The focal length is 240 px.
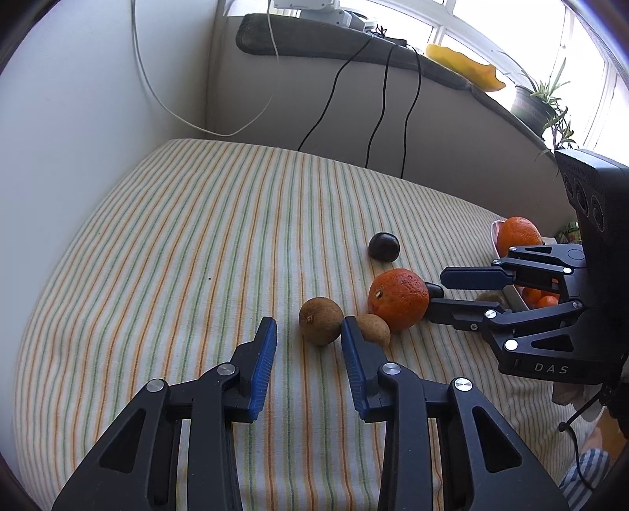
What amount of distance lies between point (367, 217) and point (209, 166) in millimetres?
164

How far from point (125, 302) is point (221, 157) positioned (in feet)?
0.601

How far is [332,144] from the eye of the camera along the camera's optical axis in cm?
39.6

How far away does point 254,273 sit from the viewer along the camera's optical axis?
0.492 feet

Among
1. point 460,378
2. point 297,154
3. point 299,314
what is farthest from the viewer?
point 297,154

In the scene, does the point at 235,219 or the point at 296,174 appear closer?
the point at 235,219

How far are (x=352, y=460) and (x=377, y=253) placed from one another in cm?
14.0

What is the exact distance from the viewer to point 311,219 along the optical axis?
19.7 centimetres

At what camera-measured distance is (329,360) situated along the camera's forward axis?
0.405 ft

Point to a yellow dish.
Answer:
(464, 63)

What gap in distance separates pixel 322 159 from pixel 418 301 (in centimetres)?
21.0

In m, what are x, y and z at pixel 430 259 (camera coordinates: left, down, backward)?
(-0.109, -0.002, -0.199)

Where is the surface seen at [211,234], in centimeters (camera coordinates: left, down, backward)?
(7.0, -1.9, -16.3)

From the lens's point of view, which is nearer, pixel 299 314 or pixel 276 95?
pixel 299 314

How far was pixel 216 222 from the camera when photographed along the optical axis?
0.171 m

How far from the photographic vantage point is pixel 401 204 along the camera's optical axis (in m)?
0.245

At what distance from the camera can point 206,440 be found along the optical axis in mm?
47

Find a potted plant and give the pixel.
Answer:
[535,106]

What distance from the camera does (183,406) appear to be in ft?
0.199
